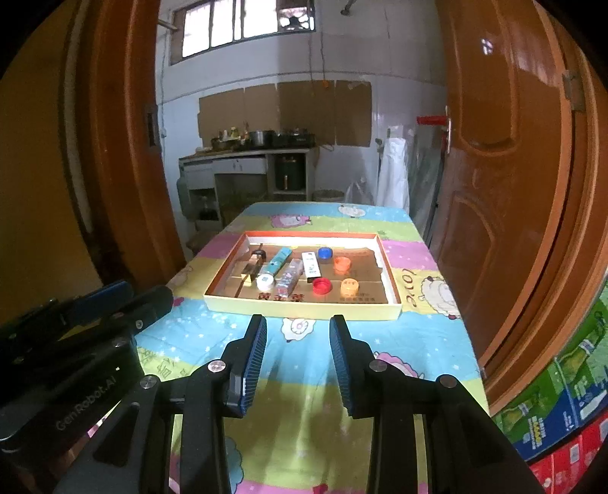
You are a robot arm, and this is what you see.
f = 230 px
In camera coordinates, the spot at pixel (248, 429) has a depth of 0.197 meters.
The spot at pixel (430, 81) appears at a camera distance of 1.469 meters.
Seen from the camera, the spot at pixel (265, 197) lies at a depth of 2.020 meters.
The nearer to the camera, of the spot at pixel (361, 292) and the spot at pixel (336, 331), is the spot at pixel (336, 331).
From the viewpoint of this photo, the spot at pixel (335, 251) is 0.493 meters away.
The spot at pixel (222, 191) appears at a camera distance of 2.017 meters.
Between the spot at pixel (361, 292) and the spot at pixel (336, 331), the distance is 0.286 meters.
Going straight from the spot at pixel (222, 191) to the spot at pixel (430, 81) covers 2.286 meters.
